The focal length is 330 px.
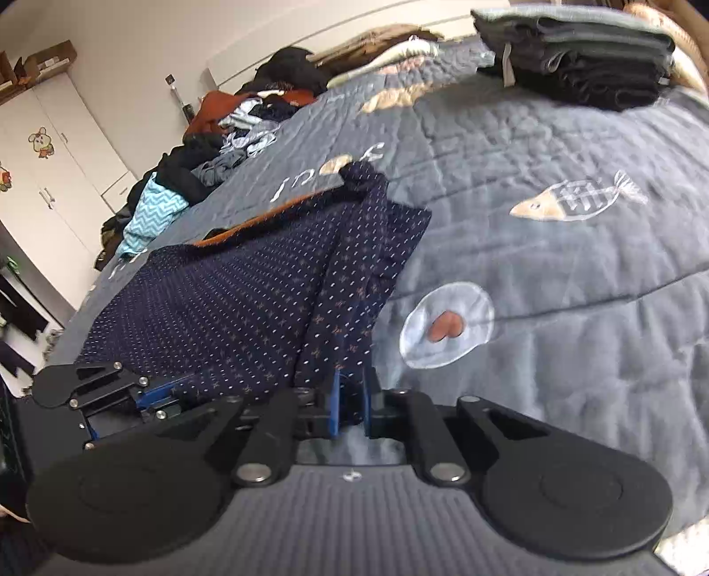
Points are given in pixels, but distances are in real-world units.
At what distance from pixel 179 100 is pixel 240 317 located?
2188 millimetres

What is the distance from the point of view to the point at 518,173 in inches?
11.55

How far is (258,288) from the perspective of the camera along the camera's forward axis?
27.2cm

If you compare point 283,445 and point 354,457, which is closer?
point 283,445

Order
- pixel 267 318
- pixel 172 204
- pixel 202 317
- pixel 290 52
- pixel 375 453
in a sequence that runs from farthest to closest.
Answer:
pixel 290 52 > pixel 172 204 > pixel 202 317 > pixel 267 318 > pixel 375 453

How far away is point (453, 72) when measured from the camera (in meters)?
0.727

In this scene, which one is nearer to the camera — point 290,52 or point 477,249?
point 477,249

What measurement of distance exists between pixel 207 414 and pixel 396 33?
1658 millimetres

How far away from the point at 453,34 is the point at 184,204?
1.535m

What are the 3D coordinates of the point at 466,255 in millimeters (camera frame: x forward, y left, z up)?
(248, -91, 33)

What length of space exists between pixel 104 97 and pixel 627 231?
285.5 cm

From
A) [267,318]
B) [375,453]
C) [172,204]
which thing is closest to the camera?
[375,453]

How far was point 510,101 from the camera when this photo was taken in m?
0.430

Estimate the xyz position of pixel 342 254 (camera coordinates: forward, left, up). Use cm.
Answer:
(25.3, 0.6, 3.4)

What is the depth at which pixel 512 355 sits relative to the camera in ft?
0.571

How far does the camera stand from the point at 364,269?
23.2 centimetres

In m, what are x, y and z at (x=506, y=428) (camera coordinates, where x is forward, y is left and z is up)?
(0.073, -0.040, -0.033)

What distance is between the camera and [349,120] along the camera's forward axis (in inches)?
28.28

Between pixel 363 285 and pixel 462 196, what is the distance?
16.8 centimetres

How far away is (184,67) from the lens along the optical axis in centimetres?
149.9

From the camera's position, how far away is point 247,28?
132.7 cm

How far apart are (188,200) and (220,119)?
0.527 meters

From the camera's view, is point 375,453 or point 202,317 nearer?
point 375,453
